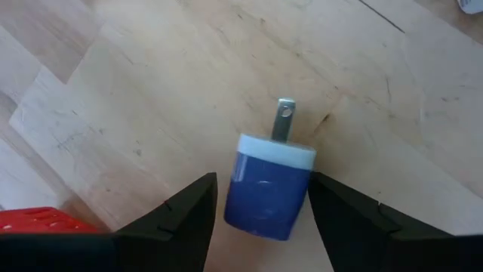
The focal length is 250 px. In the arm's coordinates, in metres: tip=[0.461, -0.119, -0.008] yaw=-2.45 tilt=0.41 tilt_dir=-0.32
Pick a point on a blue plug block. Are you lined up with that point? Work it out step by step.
Blue plug block: pixel (268, 185)
Spot straight below the gripper: (266, 180)
Gap right in the picture ≈ 0.004 m
Gap up in the picture ≈ 0.002 m
Picture right, in the arm's axes = (cos(yaw), sin(yaw)) = (cos(-2.45), sin(-2.45)) = (-0.770, -0.638)
Picture up, in the arm's axes = (-sin(yaw), cos(yaw)) = (0.638, -0.770)
Move = gap right × picture right + gap up × picture up = 0.004 × (-0.770, -0.638) + 0.002 × (0.638, -0.770) = (-0.002, -0.004) m
Goal = tip + move = (0.461, -0.119) + (-0.002, -0.004) = (0.459, -0.123) m
Distance to move = √((-0.002)² + (-0.004)²) = 0.004 m
Lined up (within 0.02 m)? 0.004 < 0.02, so yes
